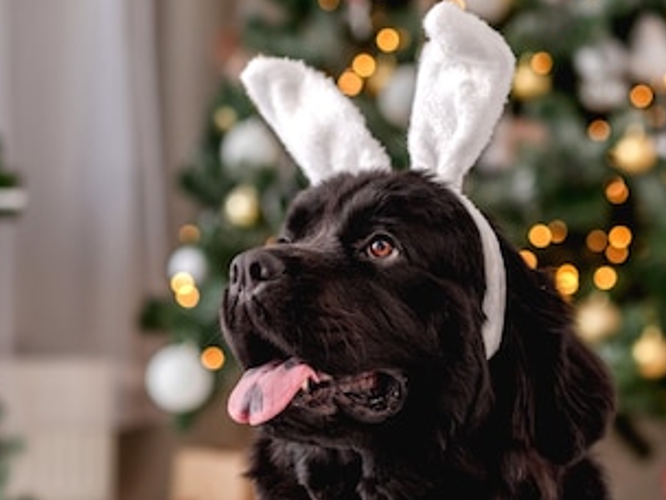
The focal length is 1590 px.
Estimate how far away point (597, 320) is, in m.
3.21
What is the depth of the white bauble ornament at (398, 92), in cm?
331.4
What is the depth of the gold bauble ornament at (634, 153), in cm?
329.9
